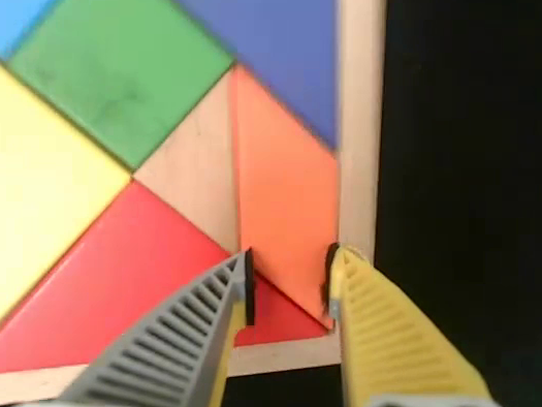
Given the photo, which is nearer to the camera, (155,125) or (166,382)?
(166,382)

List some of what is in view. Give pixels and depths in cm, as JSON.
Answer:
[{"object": "tray", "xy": [361, 77], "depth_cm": 11.7}, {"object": "yellow triangle", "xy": [19, 170], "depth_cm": 11.2}, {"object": "red triangle", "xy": [113, 279], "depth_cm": 12.3}, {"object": "dark blue triangle", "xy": [267, 16], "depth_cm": 11.0}, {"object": "green square", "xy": [117, 62], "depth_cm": 10.8}]

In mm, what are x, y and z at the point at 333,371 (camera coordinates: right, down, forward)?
(19, 51, 145)

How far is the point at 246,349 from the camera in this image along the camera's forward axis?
135 mm

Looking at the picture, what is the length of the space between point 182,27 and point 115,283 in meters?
0.07

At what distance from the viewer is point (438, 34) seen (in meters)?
0.12

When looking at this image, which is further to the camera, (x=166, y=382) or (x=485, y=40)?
(x=485, y=40)

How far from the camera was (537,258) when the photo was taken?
145mm

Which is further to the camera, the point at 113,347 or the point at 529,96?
the point at 529,96

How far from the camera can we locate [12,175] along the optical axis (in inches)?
4.41

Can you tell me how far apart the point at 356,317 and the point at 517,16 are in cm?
9.0

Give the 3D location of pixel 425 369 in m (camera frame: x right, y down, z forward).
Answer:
(0.028, 0.030, 0.086)

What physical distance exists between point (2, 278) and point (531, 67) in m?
0.15

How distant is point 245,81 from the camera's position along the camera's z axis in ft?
0.37

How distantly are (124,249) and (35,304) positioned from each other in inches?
1.05

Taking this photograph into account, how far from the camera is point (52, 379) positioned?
0.13 meters

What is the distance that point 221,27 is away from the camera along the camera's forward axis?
109 mm

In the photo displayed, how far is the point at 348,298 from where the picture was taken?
0.353ft
